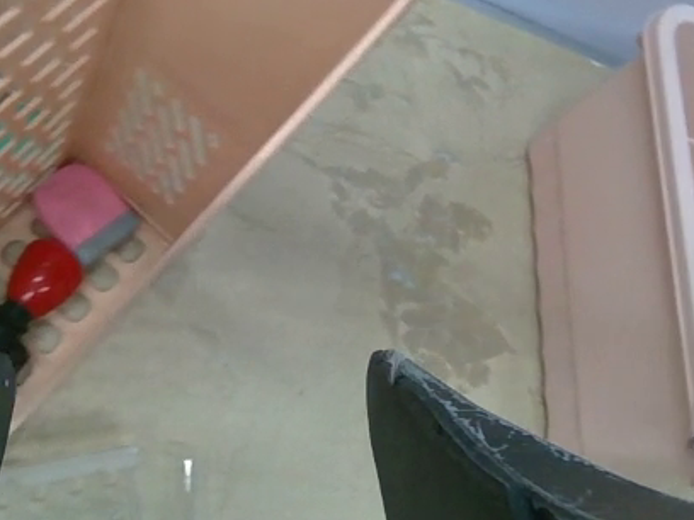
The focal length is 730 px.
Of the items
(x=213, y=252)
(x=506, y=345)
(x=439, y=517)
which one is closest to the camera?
(x=439, y=517)

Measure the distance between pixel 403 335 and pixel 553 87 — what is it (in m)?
0.261

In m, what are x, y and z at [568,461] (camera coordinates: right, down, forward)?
(0.027, 0.025, 0.096)

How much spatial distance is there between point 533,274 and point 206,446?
27.2cm

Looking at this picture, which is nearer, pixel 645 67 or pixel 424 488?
pixel 424 488

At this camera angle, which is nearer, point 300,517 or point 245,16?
point 245,16

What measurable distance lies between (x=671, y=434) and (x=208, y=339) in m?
0.250

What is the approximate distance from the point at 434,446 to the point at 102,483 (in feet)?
1.047

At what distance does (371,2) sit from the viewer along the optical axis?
210 mm

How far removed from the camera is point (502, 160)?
571 millimetres

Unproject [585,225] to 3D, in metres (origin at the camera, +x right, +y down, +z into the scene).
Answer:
(0.151, -0.023, 0.501)

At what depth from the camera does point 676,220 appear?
0.420 meters

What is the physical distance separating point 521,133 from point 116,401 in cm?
36.9

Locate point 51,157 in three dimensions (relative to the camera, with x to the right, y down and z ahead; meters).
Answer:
(-0.153, -0.053, 0.359)

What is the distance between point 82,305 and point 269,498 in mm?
153

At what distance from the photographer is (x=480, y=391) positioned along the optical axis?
505 millimetres

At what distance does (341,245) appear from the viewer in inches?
19.09

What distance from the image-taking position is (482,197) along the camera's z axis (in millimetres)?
551

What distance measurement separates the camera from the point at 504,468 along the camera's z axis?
0.295 feet

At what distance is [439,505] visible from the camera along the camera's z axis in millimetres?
104

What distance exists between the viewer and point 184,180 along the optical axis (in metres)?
0.350

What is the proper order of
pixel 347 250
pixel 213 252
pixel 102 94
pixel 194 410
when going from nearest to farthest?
pixel 102 94, pixel 194 410, pixel 213 252, pixel 347 250

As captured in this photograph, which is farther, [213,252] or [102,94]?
[213,252]
